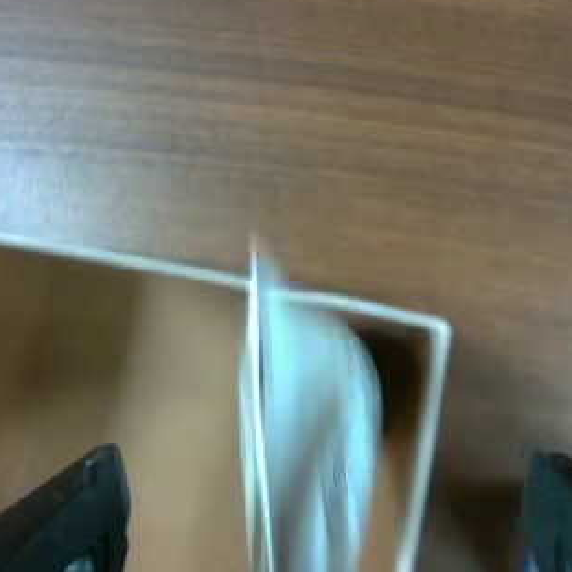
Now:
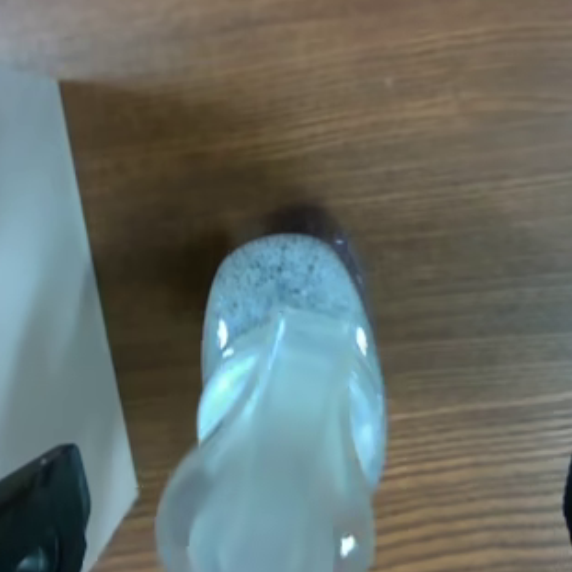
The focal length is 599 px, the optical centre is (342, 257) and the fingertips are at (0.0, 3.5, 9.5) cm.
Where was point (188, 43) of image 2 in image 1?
[529, 324]
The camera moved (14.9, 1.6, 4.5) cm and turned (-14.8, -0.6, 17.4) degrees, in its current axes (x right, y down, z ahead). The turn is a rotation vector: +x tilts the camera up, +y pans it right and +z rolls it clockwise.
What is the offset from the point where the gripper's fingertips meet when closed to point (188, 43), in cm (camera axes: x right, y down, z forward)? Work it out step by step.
In image 1: (529, 324)
Lens distortion: small
Corrected for the turn = (529, 324) rotated by (14.8, 0.6, -17.4) degrees = (527, 109)
Parallax in x = 527 - 188 = 339 px
Pixels from centre = 527 - 342 = 185 px
Depth = (focal length * move right - pixels from centre * move ahead) / parallax = (599 * 14.9 - 185 * 4.5) / 339 = (8925.1 - 832.5) / 339 = 8092.6 / 339 = 23.9 cm
Right of the camera = (x - centre x) * depth / focal length = (188 - 342) * 23.9 / 599 = -6.1 cm
Down from the camera = (y - centre y) * depth / focal length = (43 - 257) * 23.9 / 599 = -8.5 cm
Offset = (right, down, depth) - fingertips = (-6.1, -8.5, 23.9) - (0.0, 3.5, 9.5) = (-6.1, -12.0, 14.4) cm
Between the fingers? no
